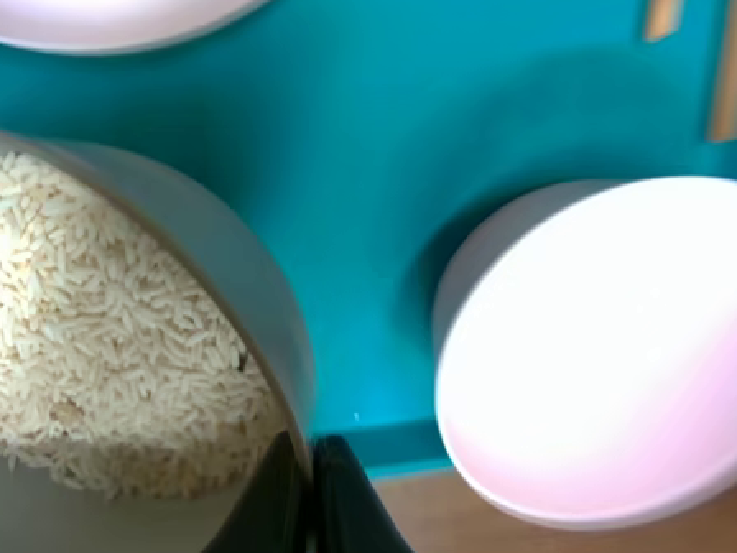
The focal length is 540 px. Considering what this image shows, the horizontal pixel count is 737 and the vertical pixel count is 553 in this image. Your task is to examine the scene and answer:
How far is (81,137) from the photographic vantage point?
16.2cm

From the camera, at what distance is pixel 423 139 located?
0.18m

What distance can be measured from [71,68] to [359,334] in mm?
132

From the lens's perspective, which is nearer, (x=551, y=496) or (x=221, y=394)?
(x=221, y=394)

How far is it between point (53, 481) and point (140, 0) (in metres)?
0.13

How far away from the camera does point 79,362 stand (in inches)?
4.84

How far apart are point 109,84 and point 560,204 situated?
0.14m

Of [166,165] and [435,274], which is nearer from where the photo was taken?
[166,165]

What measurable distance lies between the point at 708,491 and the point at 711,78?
0.456 ft

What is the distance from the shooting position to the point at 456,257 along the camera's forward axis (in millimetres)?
191

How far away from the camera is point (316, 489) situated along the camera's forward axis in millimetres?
80

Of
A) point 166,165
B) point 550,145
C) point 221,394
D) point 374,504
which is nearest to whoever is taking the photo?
point 374,504

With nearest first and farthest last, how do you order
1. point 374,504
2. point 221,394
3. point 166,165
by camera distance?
point 374,504 → point 221,394 → point 166,165

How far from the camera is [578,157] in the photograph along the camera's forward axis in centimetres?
19.0

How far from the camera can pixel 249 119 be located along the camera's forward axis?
16.8 centimetres

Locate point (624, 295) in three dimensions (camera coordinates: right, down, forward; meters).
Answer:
(0.092, 0.007, 0.203)

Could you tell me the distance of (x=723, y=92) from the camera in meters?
0.19

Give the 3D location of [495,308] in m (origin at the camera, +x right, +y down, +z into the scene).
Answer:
(0.045, 0.011, 0.196)

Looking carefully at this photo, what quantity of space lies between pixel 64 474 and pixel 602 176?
0.629ft

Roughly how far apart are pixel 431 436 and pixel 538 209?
103mm

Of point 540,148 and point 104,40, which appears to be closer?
point 104,40

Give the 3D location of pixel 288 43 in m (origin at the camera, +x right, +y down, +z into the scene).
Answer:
(-0.025, -0.072, 0.162)

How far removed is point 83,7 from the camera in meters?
0.14
